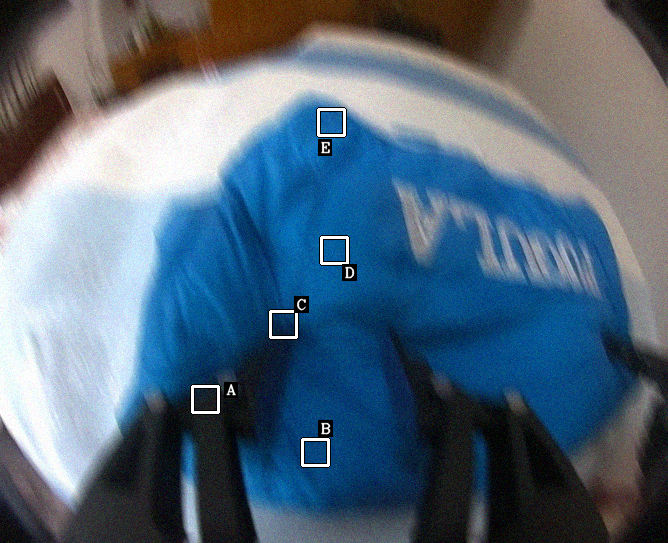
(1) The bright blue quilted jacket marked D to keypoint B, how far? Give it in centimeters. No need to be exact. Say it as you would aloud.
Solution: Nine centimetres.
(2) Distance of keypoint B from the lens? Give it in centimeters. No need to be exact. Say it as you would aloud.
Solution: Eight centimetres.
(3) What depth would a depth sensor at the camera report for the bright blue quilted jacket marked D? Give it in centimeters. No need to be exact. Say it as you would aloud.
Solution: Twelve centimetres.
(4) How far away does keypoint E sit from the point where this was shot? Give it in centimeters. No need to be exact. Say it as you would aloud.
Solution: Sixteen centimetres.
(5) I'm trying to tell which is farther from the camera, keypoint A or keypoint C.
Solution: Keypoint C.
